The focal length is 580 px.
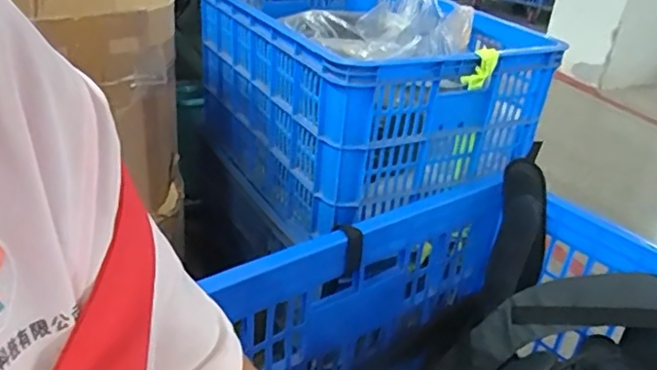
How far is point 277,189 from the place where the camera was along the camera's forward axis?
967mm

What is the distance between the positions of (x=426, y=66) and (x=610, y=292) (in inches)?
15.11

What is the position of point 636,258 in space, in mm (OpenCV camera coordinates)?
(401, 96, 761)

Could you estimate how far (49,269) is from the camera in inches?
8.16

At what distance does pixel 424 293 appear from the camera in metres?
0.883

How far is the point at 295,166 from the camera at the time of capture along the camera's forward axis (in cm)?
88.9

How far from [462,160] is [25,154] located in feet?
2.478

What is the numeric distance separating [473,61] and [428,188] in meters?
0.200

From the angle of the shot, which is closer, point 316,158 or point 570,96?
point 316,158

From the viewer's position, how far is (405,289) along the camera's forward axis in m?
0.857

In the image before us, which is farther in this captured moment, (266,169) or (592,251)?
(266,169)

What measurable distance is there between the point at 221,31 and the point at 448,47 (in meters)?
0.438

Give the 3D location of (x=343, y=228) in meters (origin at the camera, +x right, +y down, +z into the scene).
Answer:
(0.018, 0.054, 0.725)

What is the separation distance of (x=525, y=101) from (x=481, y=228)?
20.6 centimetres

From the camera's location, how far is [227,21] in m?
1.033

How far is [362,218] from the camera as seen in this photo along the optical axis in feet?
2.736

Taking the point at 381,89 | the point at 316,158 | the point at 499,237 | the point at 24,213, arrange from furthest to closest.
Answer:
1. the point at 499,237
2. the point at 316,158
3. the point at 381,89
4. the point at 24,213

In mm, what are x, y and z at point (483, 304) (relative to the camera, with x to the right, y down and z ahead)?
(249, 192, 937)

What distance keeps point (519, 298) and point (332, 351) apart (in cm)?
28.6

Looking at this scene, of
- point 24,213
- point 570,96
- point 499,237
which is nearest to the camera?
point 24,213

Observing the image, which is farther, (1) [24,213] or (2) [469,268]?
(2) [469,268]

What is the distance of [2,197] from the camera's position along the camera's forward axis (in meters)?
0.194

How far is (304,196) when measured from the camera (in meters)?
0.891
